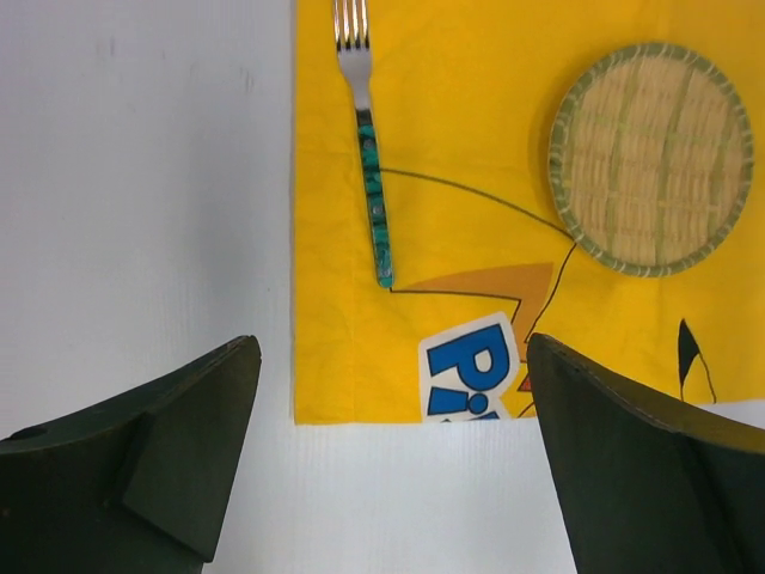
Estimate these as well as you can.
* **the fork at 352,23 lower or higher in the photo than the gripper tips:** Higher
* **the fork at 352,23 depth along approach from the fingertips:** 27.0 cm
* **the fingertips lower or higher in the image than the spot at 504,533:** Higher
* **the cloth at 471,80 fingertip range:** 27.0 cm
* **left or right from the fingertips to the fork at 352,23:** Left
